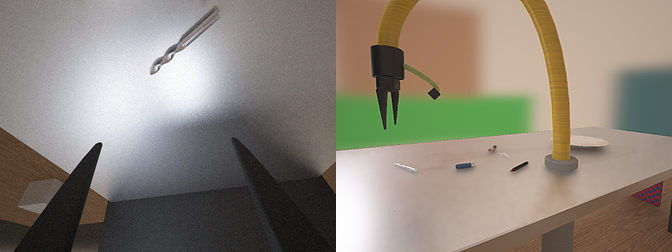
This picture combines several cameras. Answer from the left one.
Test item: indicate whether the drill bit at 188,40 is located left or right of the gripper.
Right
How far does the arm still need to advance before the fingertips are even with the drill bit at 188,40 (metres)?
0.100 metres
